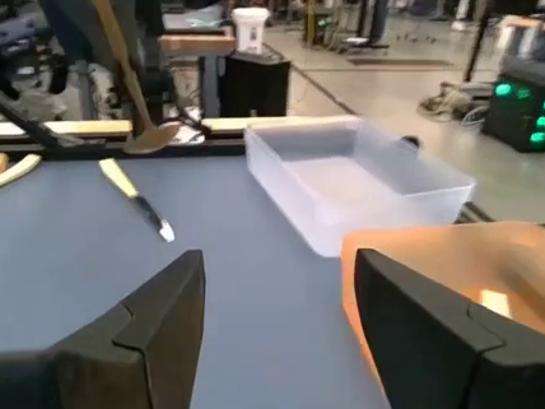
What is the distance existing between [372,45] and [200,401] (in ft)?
18.02

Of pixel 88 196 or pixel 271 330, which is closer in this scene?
pixel 271 330

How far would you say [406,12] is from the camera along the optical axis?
5.15 meters

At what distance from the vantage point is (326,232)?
16.69 inches

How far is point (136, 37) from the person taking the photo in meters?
0.26

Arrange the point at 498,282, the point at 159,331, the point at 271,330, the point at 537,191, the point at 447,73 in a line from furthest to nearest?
1. the point at 447,73
2. the point at 537,191
3. the point at 498,282
4. the point at 271,330
5. the point at 159,331

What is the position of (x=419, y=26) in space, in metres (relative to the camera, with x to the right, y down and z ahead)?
(1.772, -2.165, 5.188)

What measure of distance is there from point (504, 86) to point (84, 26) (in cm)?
352.3

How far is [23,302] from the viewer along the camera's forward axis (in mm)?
343

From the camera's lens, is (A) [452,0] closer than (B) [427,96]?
No

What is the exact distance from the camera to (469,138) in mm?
3306

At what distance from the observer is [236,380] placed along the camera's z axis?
0.972ft

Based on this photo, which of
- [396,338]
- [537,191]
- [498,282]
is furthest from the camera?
[537,191]

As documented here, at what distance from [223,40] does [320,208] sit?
5.596 ft

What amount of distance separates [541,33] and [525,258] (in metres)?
3.80

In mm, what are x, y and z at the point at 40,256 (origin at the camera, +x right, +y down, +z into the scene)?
(-234, 53, 398)

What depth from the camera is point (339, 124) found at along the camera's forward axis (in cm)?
65.3

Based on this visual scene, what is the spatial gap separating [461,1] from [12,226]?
571.8cm

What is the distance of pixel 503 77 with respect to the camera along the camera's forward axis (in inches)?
125.67

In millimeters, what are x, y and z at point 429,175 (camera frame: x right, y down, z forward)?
(187, -35, 513)

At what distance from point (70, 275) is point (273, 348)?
0.667 feet

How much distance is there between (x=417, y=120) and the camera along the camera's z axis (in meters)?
3.60

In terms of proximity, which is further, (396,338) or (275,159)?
(275,159)
